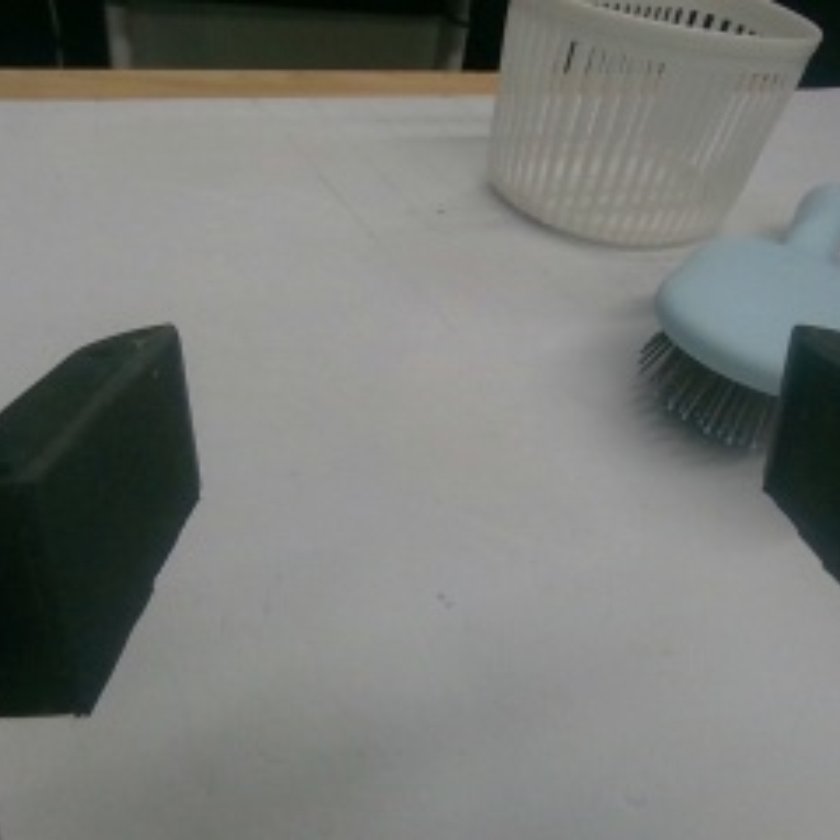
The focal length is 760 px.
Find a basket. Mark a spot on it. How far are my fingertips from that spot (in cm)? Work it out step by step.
Where the fingertips would meet: pixel (478, 387), depth ≈ 10.8 cm
Basket: pixel (649, 82), depth ≈ 29.3 cm
Ahead = object depth - fingertip depth = 29.3 - 10.8 = 18.5 cm
Right of the fingertips ≈ 7.4 cm
Down from the fingertips ≈ -12.7 cm
Total distance = sqrt(ahead^2 + right^2 + down^2) = sqrt(18.5^2 + 7.4^2 + (-12.7)^2) = 23.6 cm
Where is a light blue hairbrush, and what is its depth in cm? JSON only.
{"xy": [757, 288], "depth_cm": 25.2}
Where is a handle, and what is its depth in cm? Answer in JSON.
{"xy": [827, 215], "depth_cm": 35.0}
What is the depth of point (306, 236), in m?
0.31
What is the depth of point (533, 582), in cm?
19.5
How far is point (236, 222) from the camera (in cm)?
30.4
